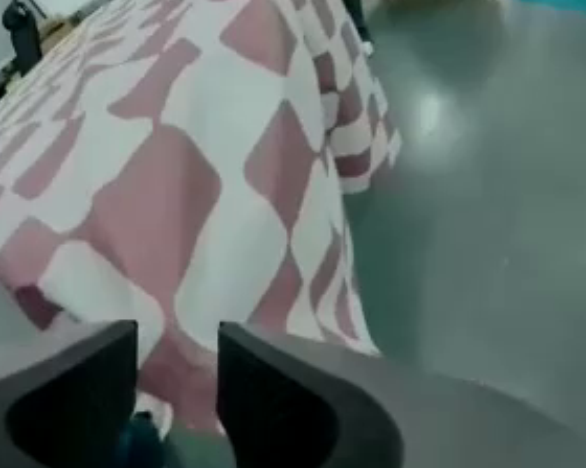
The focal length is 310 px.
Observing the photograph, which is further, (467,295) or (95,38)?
(467,295)

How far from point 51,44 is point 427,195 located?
8.524 ft

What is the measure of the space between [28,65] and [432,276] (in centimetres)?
226.2

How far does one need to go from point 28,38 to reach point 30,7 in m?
1.226

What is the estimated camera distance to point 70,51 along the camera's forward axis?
17.55 inches

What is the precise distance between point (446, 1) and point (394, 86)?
76.1cm

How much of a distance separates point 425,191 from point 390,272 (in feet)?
0.894

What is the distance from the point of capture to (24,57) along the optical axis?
1.273 metres

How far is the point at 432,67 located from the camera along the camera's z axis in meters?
1.199

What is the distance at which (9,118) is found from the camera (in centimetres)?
35.2

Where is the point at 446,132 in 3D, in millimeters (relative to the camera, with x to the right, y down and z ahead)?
(522, -311, 1033)

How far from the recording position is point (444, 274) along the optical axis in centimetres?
82.8

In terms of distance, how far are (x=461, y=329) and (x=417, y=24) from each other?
4.514ft

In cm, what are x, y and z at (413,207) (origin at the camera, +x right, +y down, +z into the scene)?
(34.7, -6.7, 94.3)

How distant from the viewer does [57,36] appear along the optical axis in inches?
63.83

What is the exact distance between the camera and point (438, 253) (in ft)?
2.818

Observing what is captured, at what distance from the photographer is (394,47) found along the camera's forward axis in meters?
1.345

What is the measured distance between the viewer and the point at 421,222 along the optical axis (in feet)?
3.001

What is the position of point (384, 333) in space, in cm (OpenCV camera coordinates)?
(22.3, 23.8, 79.8)
